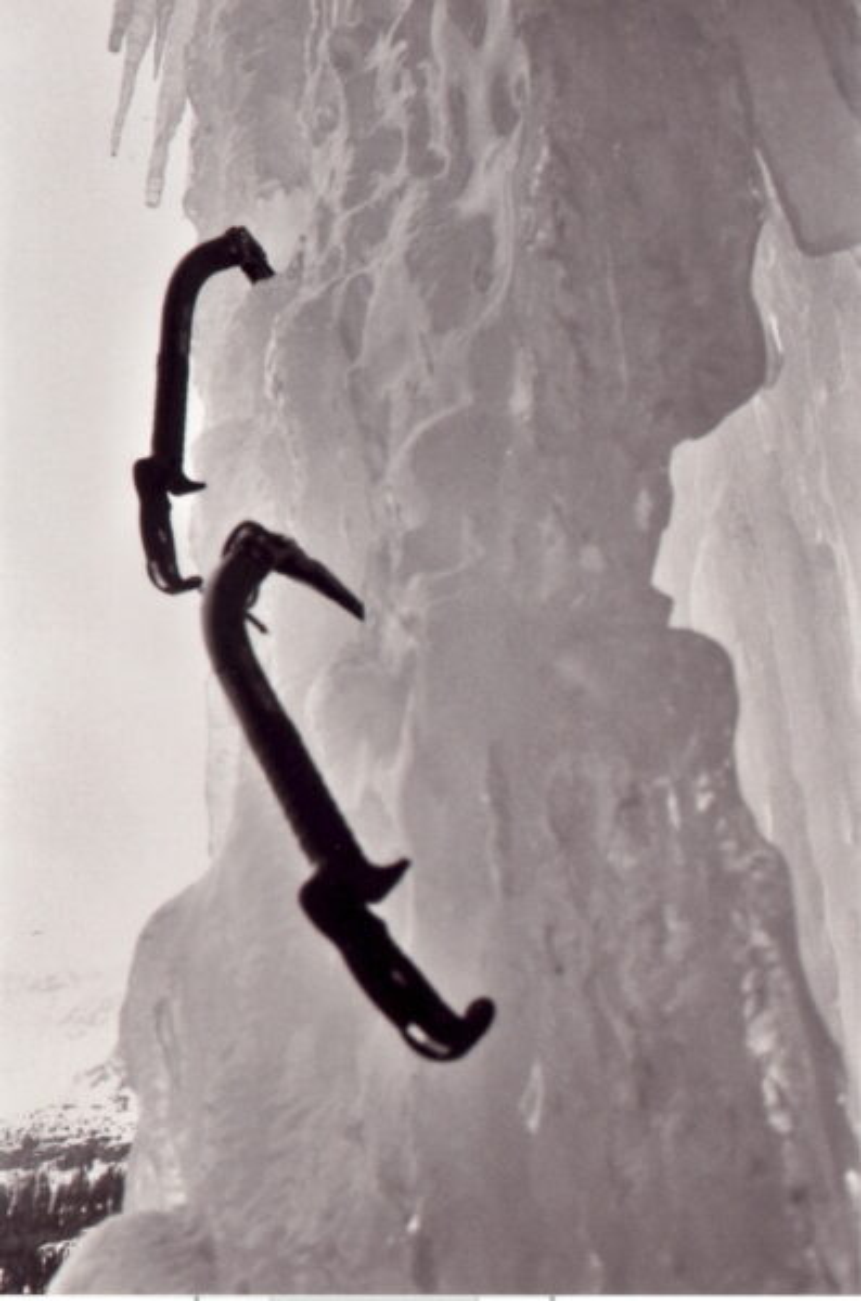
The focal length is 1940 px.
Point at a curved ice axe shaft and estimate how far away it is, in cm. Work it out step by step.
Position in the image: (317, 801)
Opposite edges: (226, 545), (430, 1057)
Span in pixels = √((430 - 226)² + (1057 - 545)²) = 551 px
Physical span ≈ 48.0 cm
Depth = focal length · physical span / span in pixels = 1940 · 48.0 / 551 = 169.0 cm
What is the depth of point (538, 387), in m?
2.101
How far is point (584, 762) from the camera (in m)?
1.928
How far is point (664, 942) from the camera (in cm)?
185.7
